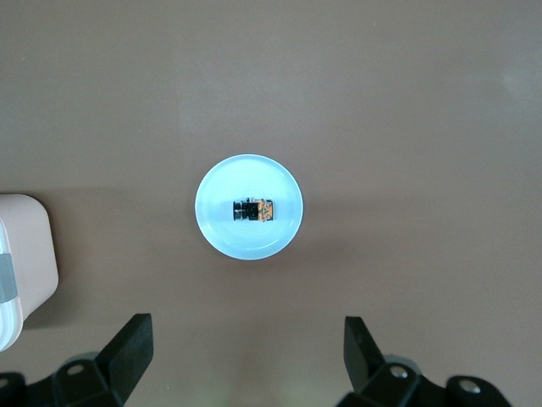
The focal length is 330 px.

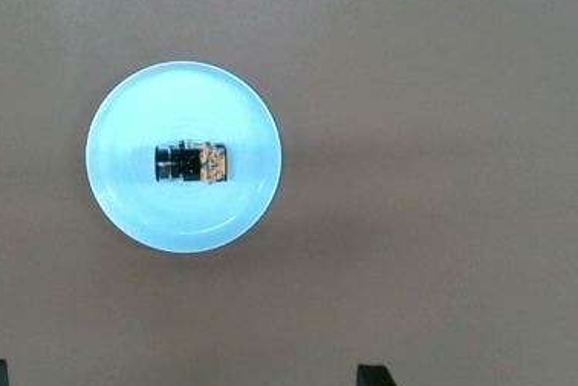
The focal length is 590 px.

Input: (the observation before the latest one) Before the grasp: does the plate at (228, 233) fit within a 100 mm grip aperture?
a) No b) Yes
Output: a) No
